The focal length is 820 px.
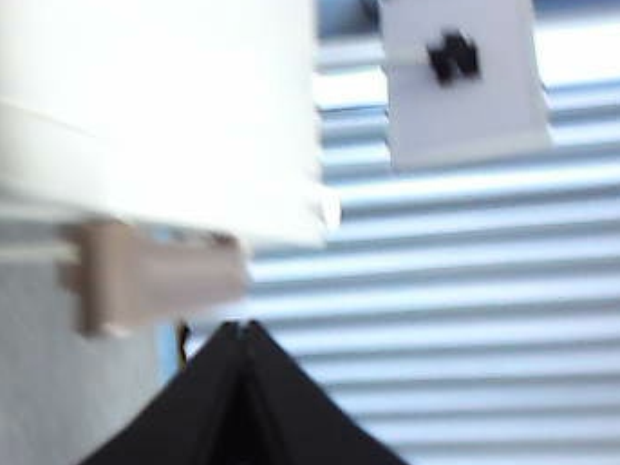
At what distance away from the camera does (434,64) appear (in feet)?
3.651

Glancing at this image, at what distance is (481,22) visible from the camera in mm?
1113

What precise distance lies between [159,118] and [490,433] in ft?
4.744

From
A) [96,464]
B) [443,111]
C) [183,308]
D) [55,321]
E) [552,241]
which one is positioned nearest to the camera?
[96,464]

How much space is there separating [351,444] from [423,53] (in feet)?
3.533

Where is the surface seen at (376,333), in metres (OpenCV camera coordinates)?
(0.124, 0.190, 1.576)

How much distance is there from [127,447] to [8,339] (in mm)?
463

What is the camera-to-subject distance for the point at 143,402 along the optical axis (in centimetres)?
76.0

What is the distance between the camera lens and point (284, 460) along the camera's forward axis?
0.089 meters

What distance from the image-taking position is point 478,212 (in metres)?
1.503

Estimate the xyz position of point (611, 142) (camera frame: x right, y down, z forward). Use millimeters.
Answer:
(501, -153, 1417)

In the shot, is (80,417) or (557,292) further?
(557,292)

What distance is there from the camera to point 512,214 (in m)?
1.488

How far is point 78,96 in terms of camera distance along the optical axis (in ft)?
0.475

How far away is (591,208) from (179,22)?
1353 millimetres

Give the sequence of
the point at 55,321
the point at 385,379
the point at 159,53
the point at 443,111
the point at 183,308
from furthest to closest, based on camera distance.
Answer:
1. the point at 385,379
2. the point at 443,111
3. the point at 55,321
4. the point at 183,308
5. the point at 159,53

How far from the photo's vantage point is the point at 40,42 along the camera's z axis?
0.430ft

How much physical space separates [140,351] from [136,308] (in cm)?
57.9

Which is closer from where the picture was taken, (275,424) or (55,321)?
(275,424)

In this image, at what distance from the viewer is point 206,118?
227 millimetres

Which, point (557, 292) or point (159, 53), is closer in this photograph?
point (159, 53)

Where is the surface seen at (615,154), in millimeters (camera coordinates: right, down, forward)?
(508, -132, 1421)

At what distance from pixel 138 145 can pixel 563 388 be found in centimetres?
143.5
